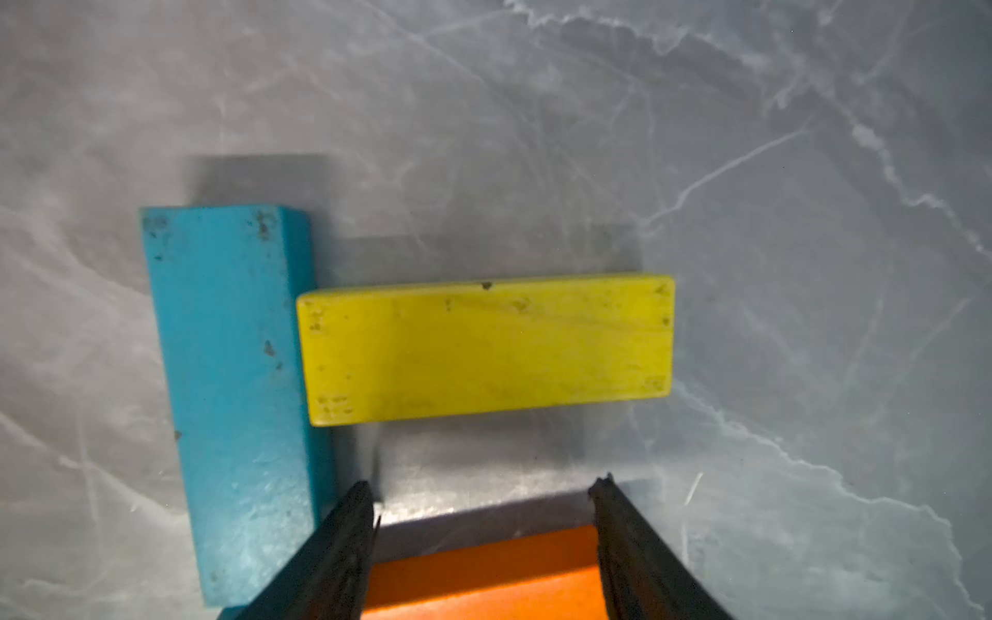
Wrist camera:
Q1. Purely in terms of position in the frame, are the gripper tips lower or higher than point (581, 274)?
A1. lower

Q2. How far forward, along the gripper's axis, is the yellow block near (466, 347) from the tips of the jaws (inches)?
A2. 0.3in

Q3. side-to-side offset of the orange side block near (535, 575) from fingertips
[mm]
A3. 14mm to the right

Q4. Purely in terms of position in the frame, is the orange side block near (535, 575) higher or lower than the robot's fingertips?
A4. lower

